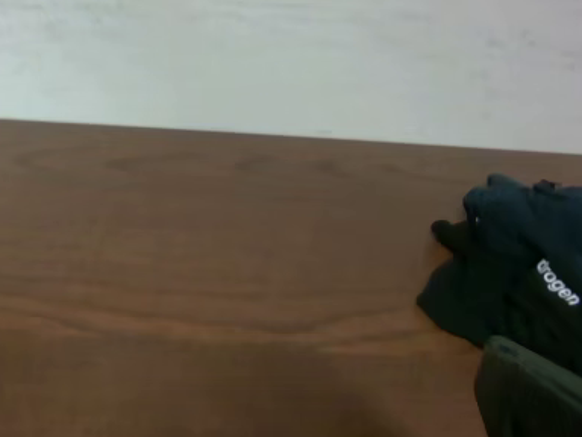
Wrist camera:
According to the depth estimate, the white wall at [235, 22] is 53 cm from the camera.
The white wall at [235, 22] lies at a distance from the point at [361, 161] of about 21 cm.
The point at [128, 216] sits 43 cm from the camera.
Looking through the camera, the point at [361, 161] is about 58 cm away.
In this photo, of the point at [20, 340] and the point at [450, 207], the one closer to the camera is the point at [20, 340].
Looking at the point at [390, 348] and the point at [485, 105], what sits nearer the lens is the point at [390, 348].
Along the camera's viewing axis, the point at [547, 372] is 8 cm out.
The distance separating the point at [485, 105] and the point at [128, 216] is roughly 43 cm.
